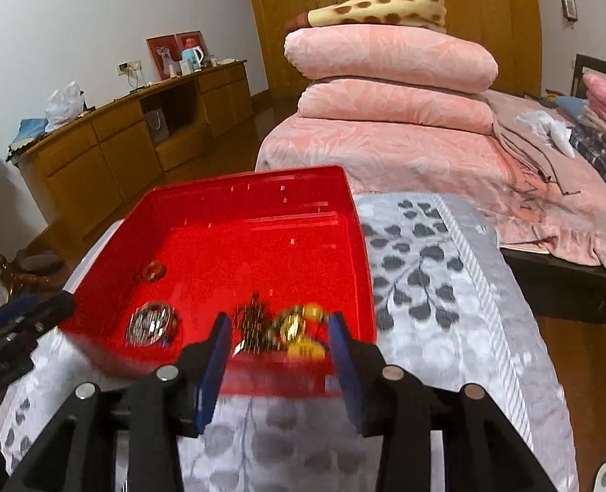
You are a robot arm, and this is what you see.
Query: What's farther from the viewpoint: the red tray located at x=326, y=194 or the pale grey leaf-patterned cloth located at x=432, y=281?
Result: red tray
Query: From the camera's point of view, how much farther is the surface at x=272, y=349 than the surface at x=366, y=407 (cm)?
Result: 14.0
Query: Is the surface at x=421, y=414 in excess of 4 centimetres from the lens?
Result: Yes.
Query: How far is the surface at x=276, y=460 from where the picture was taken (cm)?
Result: 14.7
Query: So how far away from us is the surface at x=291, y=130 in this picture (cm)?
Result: 79.1
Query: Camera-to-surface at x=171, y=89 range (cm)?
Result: 178.8
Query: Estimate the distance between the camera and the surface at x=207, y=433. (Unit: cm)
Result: 16.2
